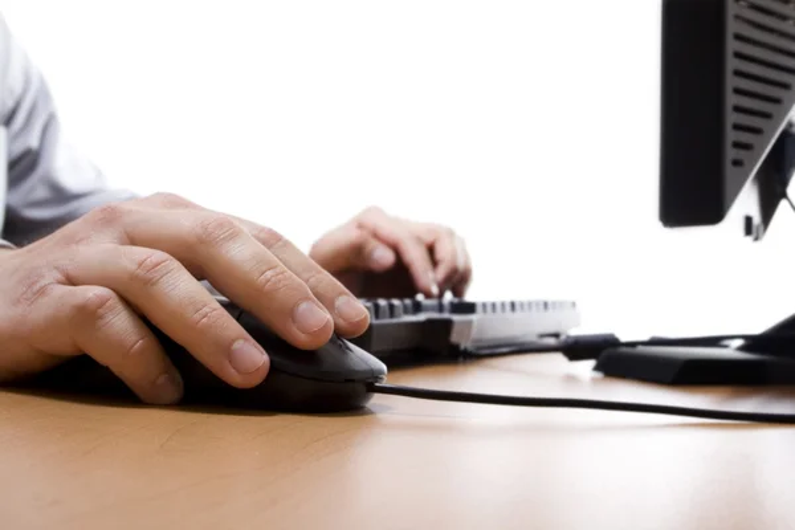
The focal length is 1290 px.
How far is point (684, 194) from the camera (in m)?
0.674
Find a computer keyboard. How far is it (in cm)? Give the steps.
Position in the image: (461, 327)
Endpoints: (353, 341), (578, 319)
Size in pixels = √((578 - 353)² + (341 - 319)²) = 226 px
Actual size ≈ 13.4 cm
Distance from the camera = focal length · actual size / size in pixels = 1290 · 13.4 / 226 = 76.5 cm
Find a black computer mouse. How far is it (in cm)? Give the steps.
Position in the image: (276, 392)
Endpoints: (43, 374), (384, 374)
Size in pixels = 384 - 43 = 341 px
Actual size ≈ 13.8 cm
Distance from the camera = focal length · actual size / size in pixels = 1290 · 13.8 / 341 = 52.2 cm
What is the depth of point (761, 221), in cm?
69.8
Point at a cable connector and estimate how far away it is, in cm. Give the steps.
Position in the image: (587, 346)
Endpoints: (559, 350), (620, 341)
Size in pixels = √((620 - 559)² + (350 - 341)²) = 62 px
Actual size ≈ 3.5 cm
Distance from the camera = focal length · actual size / size in pixels = 1290 · 3.5 / 62 = 72.8 cm
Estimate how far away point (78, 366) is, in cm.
54.9
